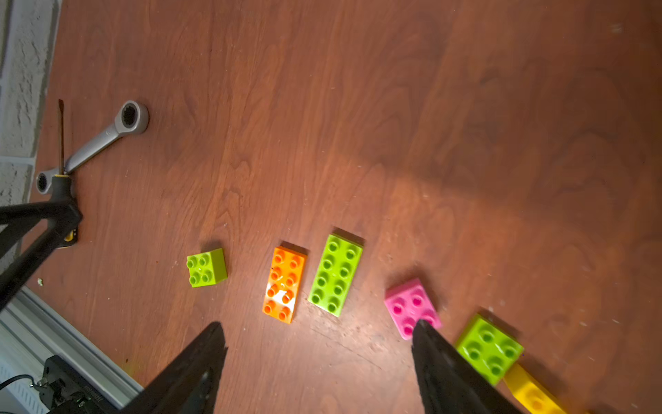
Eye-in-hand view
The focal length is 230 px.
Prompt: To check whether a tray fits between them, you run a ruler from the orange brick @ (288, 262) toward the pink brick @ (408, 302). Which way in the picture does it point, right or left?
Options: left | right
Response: right

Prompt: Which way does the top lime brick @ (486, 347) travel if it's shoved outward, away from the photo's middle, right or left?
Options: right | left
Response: right

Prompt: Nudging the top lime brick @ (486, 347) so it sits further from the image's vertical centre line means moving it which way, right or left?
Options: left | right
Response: right

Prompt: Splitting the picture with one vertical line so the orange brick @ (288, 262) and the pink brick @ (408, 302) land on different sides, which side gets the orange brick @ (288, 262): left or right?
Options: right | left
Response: left

